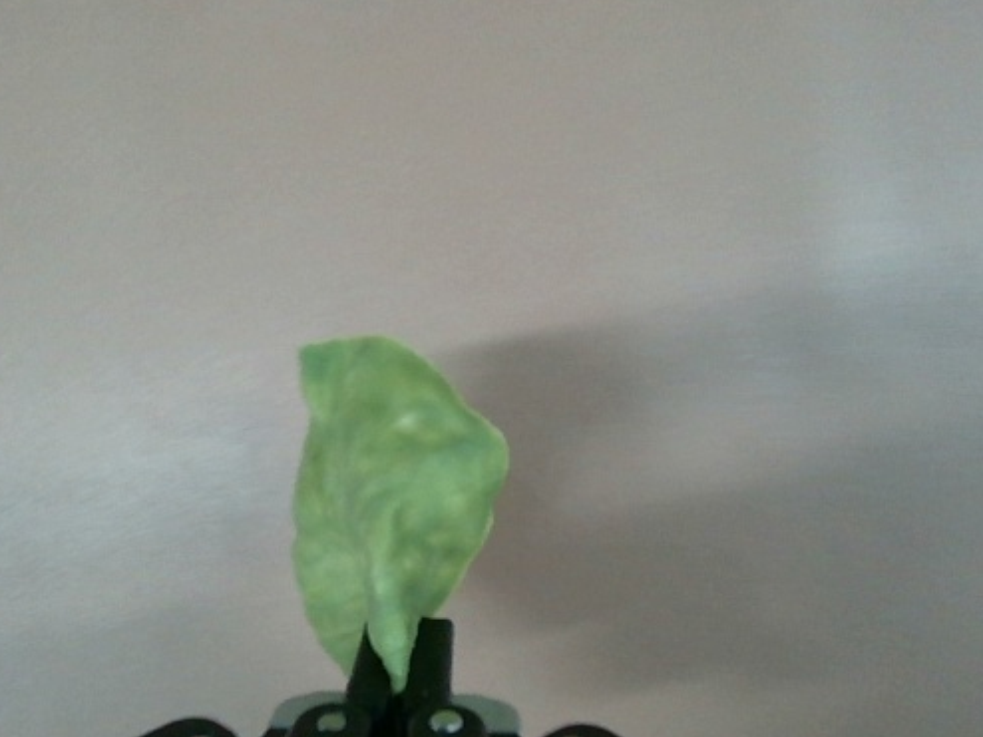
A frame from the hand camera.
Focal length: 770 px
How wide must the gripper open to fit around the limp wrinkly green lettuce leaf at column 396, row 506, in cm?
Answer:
4.1 centimeters.
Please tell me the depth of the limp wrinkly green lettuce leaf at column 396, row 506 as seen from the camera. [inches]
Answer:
5.7 inches.
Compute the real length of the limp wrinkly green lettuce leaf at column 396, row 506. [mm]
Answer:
64 millimeters.
